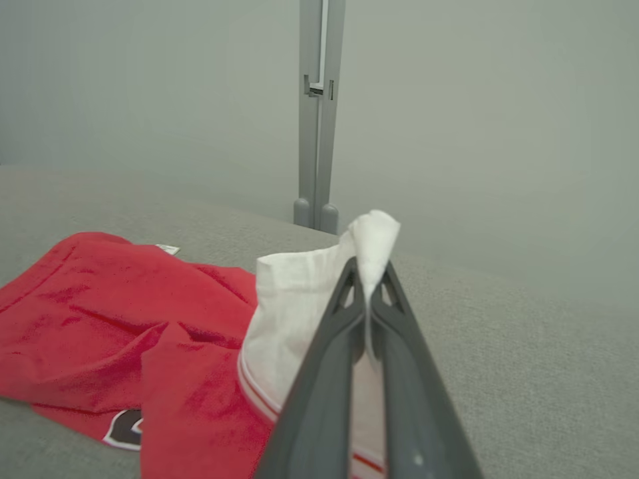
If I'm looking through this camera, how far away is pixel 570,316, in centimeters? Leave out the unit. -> 33.9
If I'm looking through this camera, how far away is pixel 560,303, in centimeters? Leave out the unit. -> 35.6
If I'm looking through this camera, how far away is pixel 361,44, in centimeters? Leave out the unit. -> 56.3
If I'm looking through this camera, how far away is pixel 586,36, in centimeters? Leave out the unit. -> 44.4
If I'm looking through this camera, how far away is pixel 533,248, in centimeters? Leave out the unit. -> 64.2
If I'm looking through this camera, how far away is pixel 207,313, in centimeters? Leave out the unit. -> 26.2
